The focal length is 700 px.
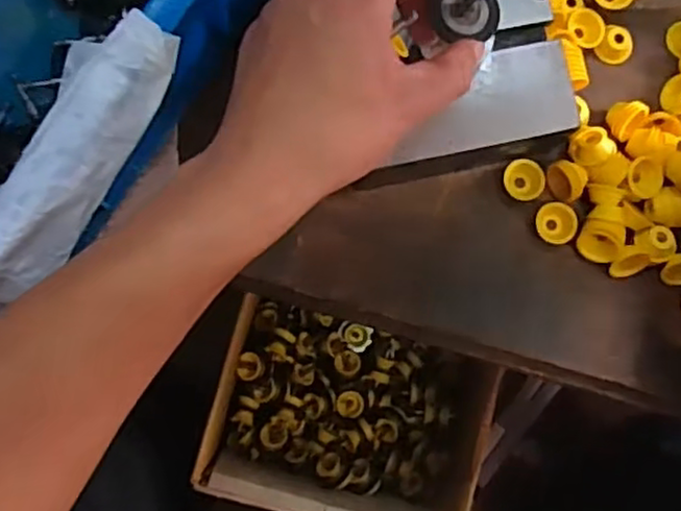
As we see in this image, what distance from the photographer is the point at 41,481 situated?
26.5 cm

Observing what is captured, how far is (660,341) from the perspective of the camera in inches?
16.74

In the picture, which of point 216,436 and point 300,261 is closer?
point 300,261

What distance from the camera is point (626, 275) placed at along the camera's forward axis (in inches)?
16.53

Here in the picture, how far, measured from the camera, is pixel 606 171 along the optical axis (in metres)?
0.408

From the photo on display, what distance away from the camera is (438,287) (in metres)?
0.422

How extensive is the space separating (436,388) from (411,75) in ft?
1.444

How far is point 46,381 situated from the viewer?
9.86 inches

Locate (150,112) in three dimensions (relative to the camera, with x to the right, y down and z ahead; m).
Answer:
(-0.080, -0.060, 0.294)

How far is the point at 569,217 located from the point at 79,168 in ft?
0.907

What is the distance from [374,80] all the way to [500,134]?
0.409ft

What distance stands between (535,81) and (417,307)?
0.474 feet

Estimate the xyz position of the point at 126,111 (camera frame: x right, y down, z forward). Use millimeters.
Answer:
(-88, -59, 287)

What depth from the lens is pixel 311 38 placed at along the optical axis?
26.8 centimetres

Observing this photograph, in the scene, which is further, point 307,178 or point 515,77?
point 515,77

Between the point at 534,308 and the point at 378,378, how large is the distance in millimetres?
290

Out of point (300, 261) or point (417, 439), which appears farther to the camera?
point (417, 439)

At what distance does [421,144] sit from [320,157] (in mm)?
115

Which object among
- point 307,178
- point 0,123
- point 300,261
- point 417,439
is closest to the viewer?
point 307,178

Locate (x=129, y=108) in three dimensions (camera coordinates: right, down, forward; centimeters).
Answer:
(-8.6, -6.0, 28.8)

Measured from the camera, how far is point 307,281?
416 millimetres

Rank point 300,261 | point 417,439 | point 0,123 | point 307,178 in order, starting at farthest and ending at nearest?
point 417,439
point 300,261
point 0,123
point 307,178

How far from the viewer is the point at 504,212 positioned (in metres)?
0.422
